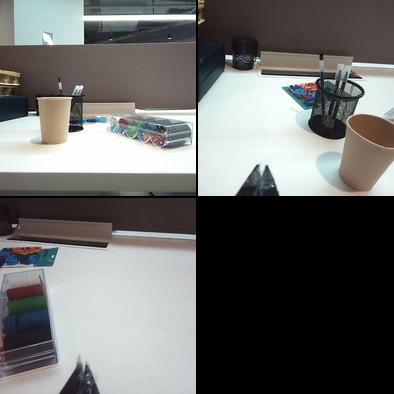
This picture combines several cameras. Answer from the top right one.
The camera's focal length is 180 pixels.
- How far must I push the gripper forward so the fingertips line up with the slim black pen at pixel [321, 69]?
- approx. 0.282 metres
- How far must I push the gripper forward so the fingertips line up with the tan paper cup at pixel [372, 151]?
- approx. 0.104 metres
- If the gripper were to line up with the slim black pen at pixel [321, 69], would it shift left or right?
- right
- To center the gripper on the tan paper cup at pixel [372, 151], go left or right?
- right
